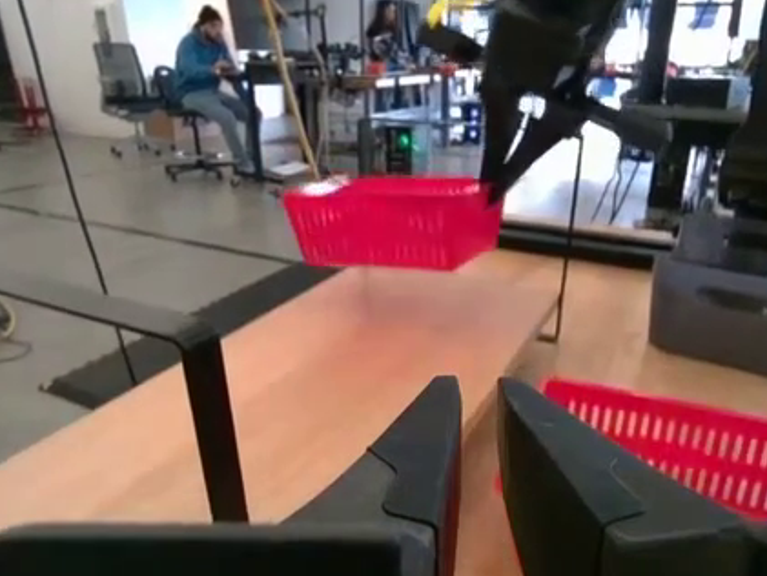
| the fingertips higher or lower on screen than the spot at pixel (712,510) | Higher. |
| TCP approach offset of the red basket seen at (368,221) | 34.2 cm. |
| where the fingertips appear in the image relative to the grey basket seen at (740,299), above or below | Below. |
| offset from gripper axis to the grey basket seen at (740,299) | Right: 24.5 cm and down: 9.8 cm. |
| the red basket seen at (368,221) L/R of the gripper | Left. |
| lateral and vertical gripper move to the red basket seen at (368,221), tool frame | Left: 5.0 cm and down: 3.4 cm. |
